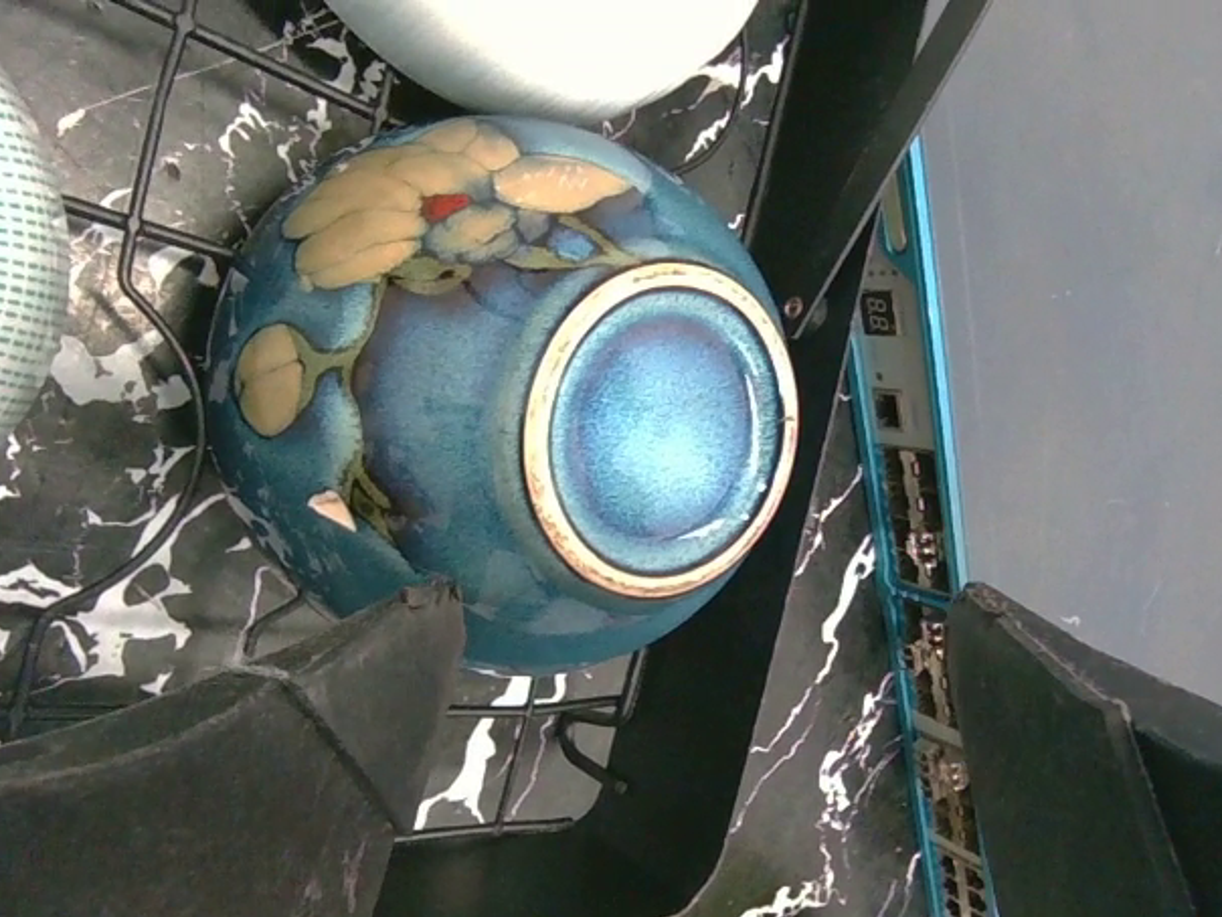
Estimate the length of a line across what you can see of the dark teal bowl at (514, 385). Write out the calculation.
Physical span ~ 11.1 cm
Opposite edges: (226, 275), (780, 503)
Span in the image = sqrt((780 - 226)**2 + (503 - 275)**2) = 599 px
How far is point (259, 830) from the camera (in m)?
0.09
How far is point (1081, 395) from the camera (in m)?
0.36
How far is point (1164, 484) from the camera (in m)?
0.43
